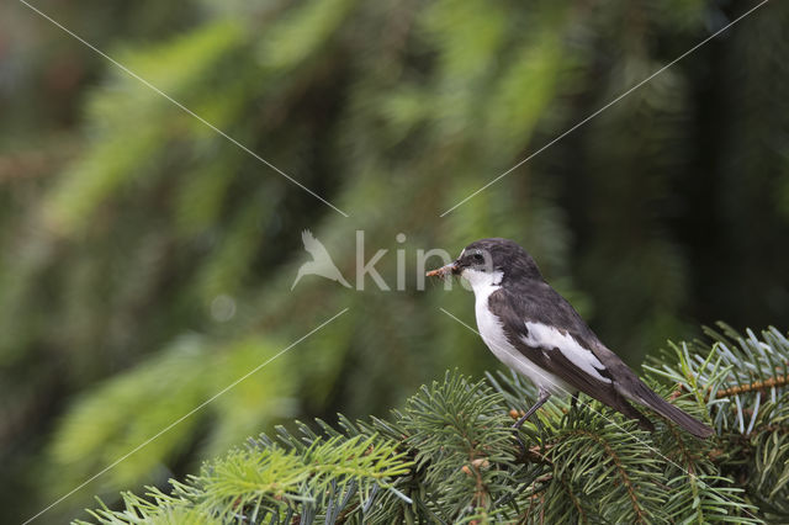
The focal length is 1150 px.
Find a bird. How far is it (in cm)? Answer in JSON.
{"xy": [550, 337], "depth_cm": 42.5}
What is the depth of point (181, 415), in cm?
48.0
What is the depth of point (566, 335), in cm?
42.2
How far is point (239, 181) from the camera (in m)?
0.572
